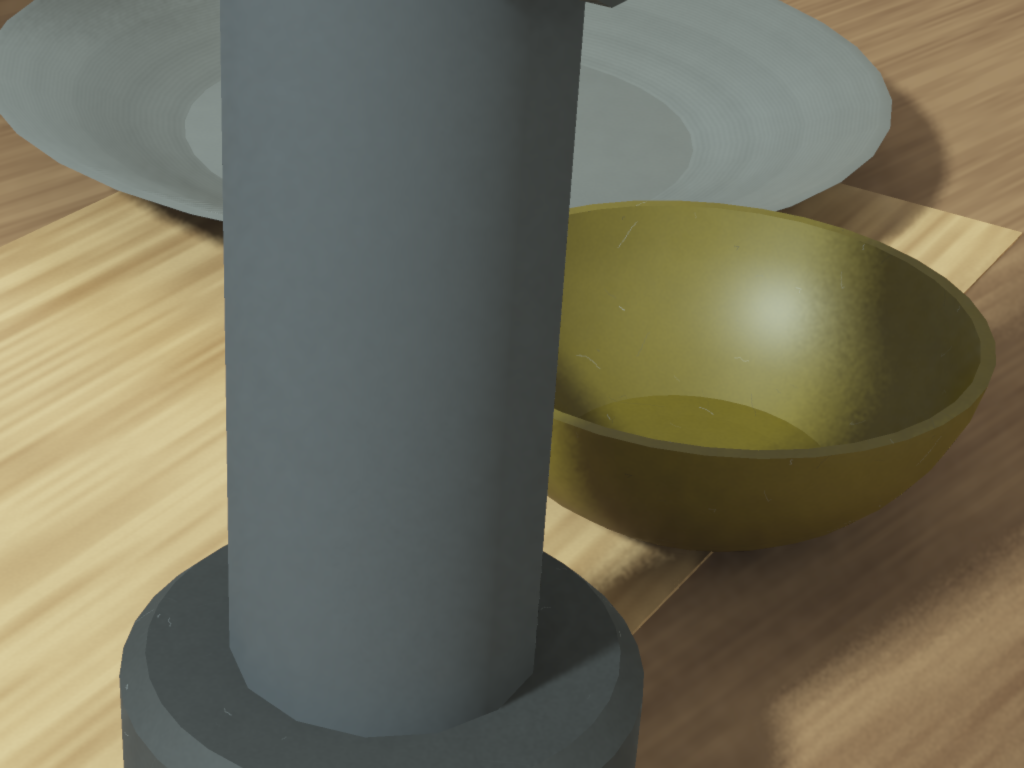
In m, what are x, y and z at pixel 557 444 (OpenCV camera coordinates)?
(0.008, 0.011, 0.363)

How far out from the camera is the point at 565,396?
0.43m

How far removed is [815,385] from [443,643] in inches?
7.04

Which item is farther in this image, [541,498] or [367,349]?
[541,498]

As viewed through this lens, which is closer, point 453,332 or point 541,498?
point 453,332

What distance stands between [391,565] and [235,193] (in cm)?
5.5

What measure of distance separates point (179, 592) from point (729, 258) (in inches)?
7.07

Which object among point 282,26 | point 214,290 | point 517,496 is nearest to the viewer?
point 282,26

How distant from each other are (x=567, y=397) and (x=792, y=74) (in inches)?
7.95

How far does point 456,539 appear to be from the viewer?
272 millimetres

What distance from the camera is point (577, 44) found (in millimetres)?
252

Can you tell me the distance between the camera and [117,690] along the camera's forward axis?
1.140 ft

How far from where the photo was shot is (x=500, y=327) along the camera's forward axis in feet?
0.85

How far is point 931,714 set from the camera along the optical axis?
1.167 feet

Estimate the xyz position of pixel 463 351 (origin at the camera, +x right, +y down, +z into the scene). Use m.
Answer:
(-0.006, -0.004, 0.258)

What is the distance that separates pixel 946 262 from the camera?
0.52 metres

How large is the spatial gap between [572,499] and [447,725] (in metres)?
0.10

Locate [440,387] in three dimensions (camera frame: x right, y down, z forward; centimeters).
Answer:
(-0.9, 0.0, 25.9)

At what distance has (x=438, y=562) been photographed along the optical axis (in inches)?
10.74

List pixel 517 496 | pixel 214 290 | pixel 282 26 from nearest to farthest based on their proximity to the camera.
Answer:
pixel 282 26 < pixel 517 496 < pixel 214 290

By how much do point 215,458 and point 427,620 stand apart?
150 millimetres

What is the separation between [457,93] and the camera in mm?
240
